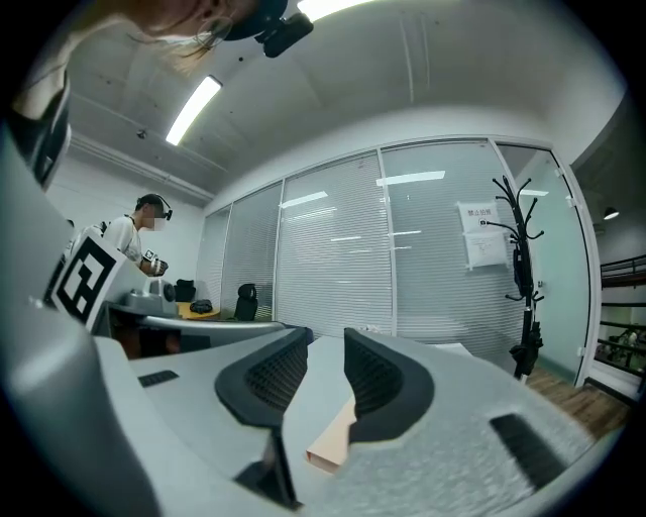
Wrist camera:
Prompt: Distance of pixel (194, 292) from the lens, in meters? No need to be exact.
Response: About 2.31m

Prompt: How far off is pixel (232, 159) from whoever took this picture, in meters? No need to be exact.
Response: About 2.59m

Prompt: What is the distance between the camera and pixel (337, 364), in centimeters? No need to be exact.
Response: About 68cm

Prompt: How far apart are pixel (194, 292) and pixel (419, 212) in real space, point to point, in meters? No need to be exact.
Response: About 3.56m

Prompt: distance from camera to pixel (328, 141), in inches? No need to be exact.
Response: About 58in

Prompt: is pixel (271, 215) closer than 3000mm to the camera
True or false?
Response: True

